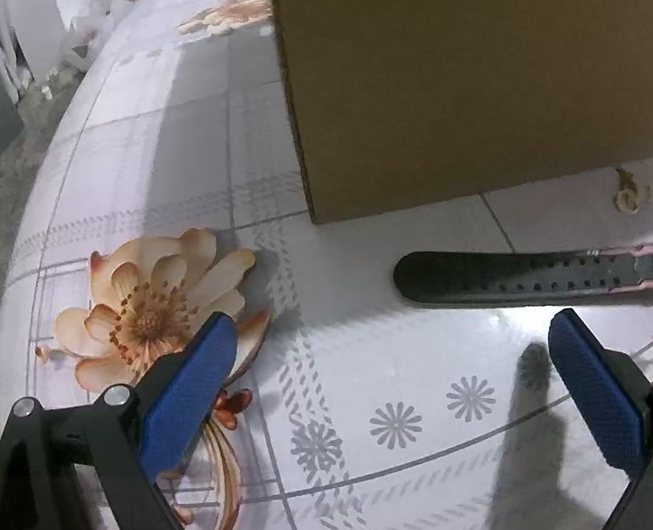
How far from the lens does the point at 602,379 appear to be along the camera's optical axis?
6.9cm

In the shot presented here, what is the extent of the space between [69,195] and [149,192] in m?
0.054

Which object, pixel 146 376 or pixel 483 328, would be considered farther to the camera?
pixel 483 328

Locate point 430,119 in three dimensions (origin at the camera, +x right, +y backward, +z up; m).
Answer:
(0.030, -0.106, 0.043)

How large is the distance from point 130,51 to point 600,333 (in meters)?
0.352

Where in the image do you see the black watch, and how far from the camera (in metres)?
(598, 274), 0.115 metres

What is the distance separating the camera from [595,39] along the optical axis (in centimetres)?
8.0

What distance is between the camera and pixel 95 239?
0.492 feet

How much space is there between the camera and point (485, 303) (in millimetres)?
121

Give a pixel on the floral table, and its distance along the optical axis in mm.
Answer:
[329,437], 106 mm

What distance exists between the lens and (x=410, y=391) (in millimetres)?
110

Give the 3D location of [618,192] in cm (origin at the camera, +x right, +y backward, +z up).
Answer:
(13.2, -13.5, 2.9)

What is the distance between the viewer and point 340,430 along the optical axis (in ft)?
0.350

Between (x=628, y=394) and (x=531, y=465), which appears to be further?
(x=531, y=465)

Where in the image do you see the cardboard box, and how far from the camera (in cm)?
[504, 61], 8.8 cm

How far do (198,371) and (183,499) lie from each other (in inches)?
1.83

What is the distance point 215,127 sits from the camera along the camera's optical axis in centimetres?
18.1

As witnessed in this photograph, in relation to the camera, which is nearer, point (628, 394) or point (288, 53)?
point (628, 394)

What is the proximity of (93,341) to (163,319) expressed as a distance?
32 mm

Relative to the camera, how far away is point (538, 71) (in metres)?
0.091
